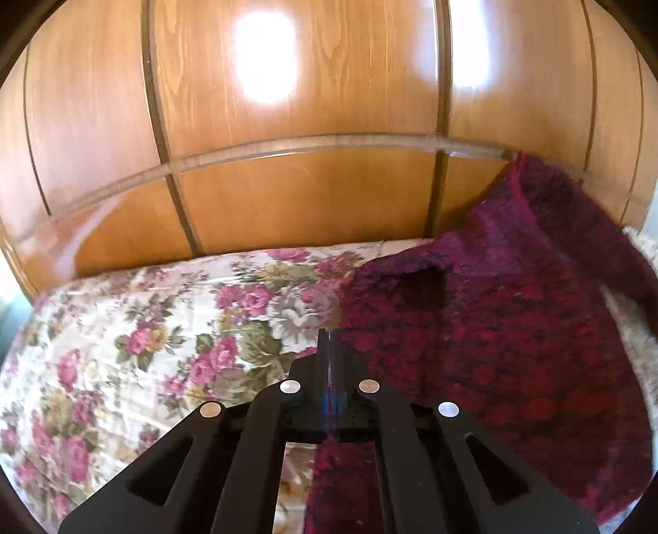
### Depth reading at the glossy wooden panels at x=287, y=197? It may not be in the frame, in which case answer None.
Approximately 33.4 centimetres.

### How far is the bedspread at x=164, y=328 from me, looking through this camera? It may not be in the frame, in which case answer None.
Approximately 23.0 centimetres.

### If you stretched a string from the point at x=313, y=449 straight to the point at x=279, y=165, how long would it be?
Approximately 31.3 centimetres.

### What is the depth value of the point at x=203, y=164?
Approximately 29.0 centimetres.

### Where in the image do you see the dark red cloth, and how far from the camera (in centimeters)? It may not be in the frame, in which case answer None.
x=513, y=336, 15.2 centimetres

